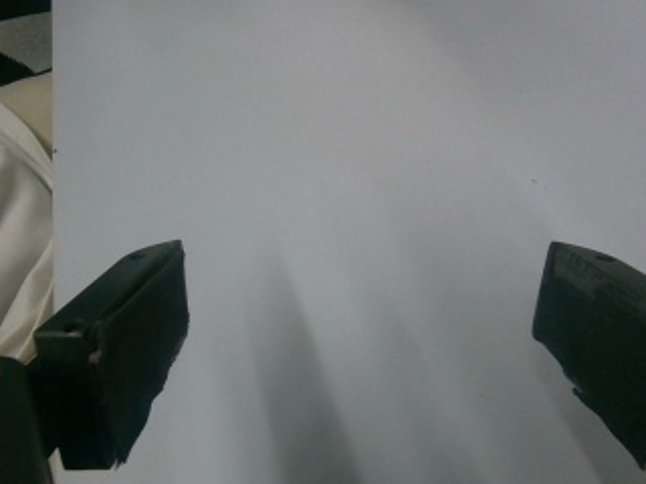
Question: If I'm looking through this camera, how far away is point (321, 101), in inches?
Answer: Point (321, 101) sits about 8.3 inches away.

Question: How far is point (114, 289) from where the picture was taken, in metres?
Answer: It's about 0.072 metres away.

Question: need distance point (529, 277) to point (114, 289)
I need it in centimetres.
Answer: roughly 13.3 centimetres

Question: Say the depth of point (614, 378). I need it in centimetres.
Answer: Roughly 7.4 centimetres from the viewpoint.

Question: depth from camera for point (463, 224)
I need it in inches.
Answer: Estimated at 6.5 inches.

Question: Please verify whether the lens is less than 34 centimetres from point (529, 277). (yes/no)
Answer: yes

